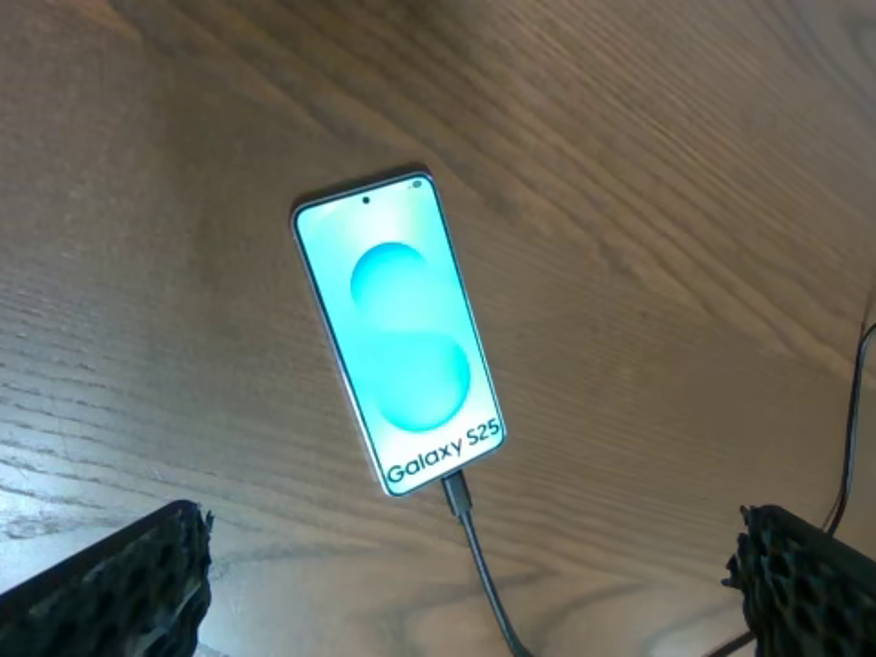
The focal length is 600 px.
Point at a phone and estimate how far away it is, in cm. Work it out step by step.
Position in the image: (371, 234)
Opposite edges: (356, 183), (451, 470)
Size in pixels = sqrt((451 - 356)^2 + (470 - 183)^2) = 302 px
Actual size: about 14.6 cm
Depth = focal length * actual size / size in pixels = 600 * 14.6 / 302 = 29.0 cm
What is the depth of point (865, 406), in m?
0.49
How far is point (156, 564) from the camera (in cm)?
8.5
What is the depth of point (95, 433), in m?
0.23
